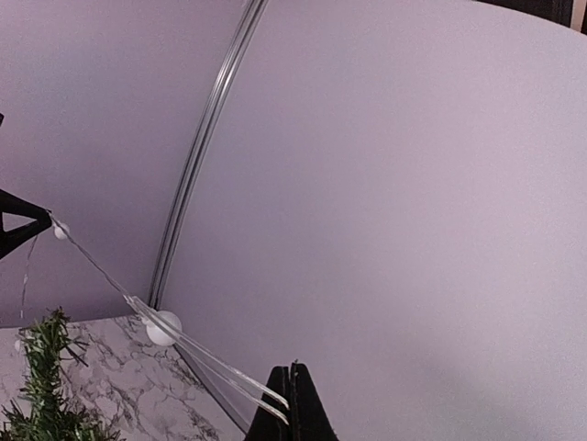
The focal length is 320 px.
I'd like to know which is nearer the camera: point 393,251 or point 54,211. point 393,251
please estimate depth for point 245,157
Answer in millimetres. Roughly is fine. 666 mm
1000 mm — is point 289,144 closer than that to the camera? yes
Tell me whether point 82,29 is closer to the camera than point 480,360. no
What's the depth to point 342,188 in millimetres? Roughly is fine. 515 mm
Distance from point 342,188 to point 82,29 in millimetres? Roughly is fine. 579 mm
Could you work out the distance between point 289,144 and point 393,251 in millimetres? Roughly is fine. 280 mm
